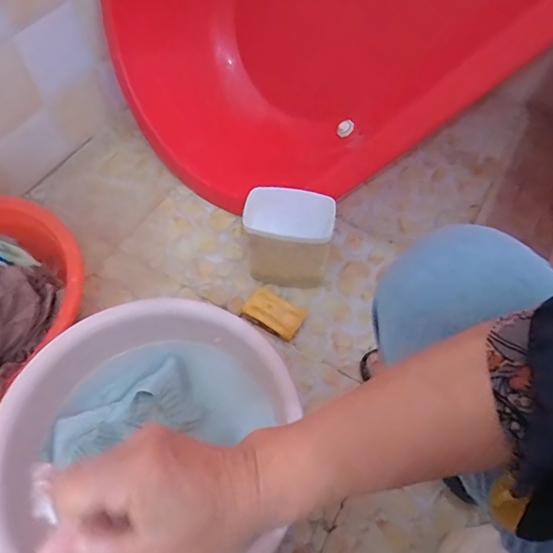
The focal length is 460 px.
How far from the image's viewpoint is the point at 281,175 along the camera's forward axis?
3.646 ft

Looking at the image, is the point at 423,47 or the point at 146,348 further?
the point at 423,47

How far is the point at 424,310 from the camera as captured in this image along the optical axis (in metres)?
0.327

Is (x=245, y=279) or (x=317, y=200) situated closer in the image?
(x=317, y=200)

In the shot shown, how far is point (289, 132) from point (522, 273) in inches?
32.06

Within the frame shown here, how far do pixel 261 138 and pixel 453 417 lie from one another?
0.929 m

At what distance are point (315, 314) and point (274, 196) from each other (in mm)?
221

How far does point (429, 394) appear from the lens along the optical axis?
26.2 centimetres

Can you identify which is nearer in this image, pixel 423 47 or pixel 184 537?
pixel 184 537

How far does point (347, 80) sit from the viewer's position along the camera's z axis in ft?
3.090

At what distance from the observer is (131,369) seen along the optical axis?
0.703m

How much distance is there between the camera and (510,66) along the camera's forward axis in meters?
0.754

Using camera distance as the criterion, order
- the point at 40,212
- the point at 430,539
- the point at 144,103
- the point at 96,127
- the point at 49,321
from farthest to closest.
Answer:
the point at 96,127, the point at 144,103, the point at 40,212, the point at 49,321, the point at 430,539

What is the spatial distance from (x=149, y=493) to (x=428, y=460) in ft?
0.506

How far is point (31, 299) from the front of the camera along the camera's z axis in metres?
0.668

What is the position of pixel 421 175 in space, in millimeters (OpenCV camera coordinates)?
(309, -215, 968)

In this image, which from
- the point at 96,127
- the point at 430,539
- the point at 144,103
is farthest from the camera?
the point at 96,127

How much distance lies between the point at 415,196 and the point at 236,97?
0.462 m

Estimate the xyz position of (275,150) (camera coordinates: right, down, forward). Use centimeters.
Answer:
(-0.3, -29.9, 108.4)

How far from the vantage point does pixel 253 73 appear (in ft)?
3.281

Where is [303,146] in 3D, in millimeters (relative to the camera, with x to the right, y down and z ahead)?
(61, -299, 1045)

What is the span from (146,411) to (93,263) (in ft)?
1.150

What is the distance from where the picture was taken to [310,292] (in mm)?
844
